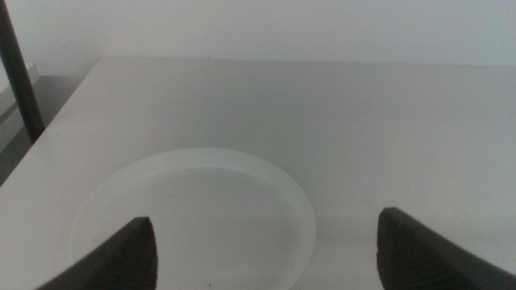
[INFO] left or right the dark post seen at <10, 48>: Left.
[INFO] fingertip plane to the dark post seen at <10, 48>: 27.6 cm.
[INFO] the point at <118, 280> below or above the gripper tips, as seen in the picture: Below.
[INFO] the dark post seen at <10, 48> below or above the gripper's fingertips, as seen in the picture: Above.
